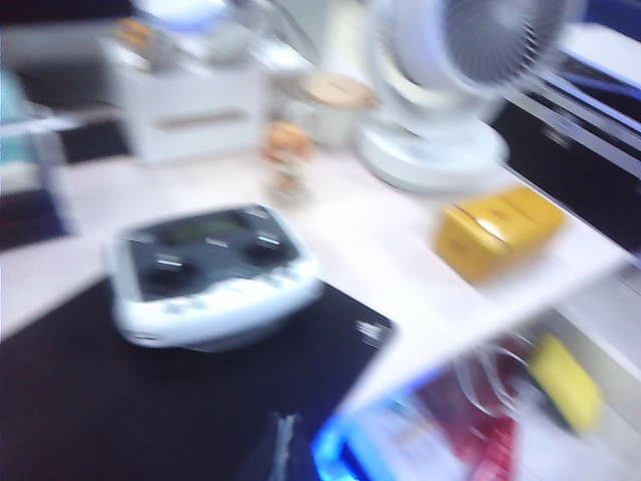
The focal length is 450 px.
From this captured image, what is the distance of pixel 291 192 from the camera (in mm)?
572

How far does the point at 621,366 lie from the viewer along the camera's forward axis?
1.926 feet

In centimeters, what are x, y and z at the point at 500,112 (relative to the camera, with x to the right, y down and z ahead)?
(75.7, -57.1, 202.0)

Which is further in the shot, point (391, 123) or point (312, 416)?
point (391, 123)

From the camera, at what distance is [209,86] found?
578mm

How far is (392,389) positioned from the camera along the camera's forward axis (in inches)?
15.92

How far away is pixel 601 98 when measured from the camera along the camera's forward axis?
169.2 cm

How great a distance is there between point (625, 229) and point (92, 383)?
5.910 ft

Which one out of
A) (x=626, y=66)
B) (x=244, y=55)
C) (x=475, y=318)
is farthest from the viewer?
(x=626, y=66)

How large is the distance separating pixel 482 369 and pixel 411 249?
0.632 feet

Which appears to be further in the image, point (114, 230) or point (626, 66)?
point (626, 66)

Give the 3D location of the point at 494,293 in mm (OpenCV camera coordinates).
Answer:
(184, 57, 507)

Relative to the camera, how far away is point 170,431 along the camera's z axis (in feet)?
1.15

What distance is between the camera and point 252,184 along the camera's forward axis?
60.5cm

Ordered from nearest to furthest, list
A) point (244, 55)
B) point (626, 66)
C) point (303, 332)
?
1. point (303, 332)
2. point (244, 55)
3. point (626, 66)

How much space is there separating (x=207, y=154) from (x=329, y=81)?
0.21 meters

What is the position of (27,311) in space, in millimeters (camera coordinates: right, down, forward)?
(-276, 63, 417)

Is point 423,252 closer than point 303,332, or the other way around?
point 303,332

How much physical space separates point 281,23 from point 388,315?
21.44 inches

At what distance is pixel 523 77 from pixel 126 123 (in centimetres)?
52.0

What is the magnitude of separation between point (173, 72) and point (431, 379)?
490 millimetres

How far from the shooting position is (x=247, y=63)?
23.44 inches

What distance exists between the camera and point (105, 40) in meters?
0.64
